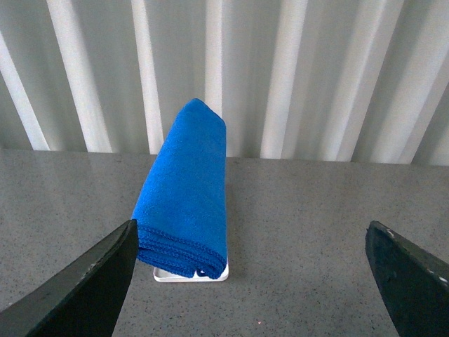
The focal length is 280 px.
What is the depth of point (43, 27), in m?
0.58
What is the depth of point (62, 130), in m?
0.71
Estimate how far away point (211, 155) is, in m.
0.39
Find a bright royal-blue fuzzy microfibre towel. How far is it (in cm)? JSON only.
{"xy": [179, 210], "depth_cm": 27.8}
